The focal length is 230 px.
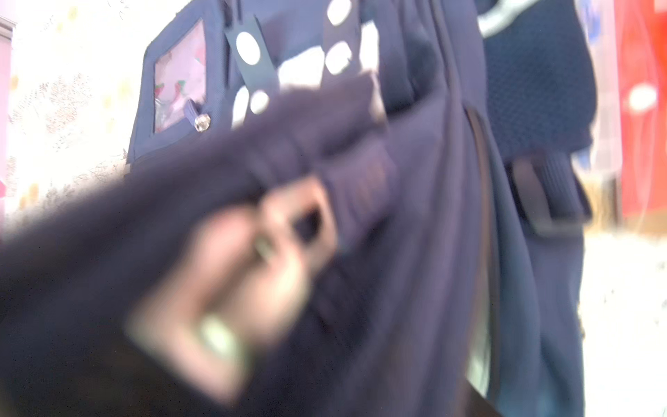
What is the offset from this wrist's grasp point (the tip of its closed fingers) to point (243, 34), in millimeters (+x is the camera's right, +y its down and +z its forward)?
(-54, -150, 54)

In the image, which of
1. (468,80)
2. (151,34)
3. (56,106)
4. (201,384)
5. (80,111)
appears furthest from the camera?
(56,106)

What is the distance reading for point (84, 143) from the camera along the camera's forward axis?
1.221ft

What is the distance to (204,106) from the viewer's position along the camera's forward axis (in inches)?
7.23

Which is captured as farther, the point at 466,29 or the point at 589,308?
the point at 589,308

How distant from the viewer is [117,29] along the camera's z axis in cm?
35.6

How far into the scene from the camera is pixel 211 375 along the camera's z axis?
2.55 inches

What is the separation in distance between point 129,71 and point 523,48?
1.522 feet

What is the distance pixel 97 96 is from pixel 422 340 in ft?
1.738

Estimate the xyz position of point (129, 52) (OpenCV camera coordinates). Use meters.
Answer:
(-0.294, -0.206, 0.342)

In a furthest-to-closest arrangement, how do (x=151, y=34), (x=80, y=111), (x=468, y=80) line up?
(x=80, y=111)
(x=151, y=34)
(x=468, y=80)

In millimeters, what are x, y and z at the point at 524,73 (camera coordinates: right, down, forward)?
(103, -64, 123)

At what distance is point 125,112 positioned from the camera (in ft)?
1.113

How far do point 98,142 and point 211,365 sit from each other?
452 millimetres

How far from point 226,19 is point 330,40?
11.9 centimetres

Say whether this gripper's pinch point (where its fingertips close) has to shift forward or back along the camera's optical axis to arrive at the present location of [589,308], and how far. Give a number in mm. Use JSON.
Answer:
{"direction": "forward", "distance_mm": 53}

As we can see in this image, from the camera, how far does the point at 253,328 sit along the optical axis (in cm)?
7.6

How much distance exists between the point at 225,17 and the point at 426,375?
0.246 m

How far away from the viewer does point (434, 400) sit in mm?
67

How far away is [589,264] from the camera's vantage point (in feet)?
0.479

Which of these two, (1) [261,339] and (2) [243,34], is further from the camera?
(2) [243,34]

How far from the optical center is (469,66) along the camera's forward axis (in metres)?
0.105

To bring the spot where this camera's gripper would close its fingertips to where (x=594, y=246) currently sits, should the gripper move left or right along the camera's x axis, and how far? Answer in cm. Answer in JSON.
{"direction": "right", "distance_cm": 16.5}

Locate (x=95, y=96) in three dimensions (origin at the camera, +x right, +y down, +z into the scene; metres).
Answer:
(-0.371, -0.157, 0.368)

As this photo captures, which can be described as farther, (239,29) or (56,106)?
(56,106)

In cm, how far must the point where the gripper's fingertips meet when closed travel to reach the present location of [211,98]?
17.6

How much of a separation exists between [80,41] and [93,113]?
134 mm
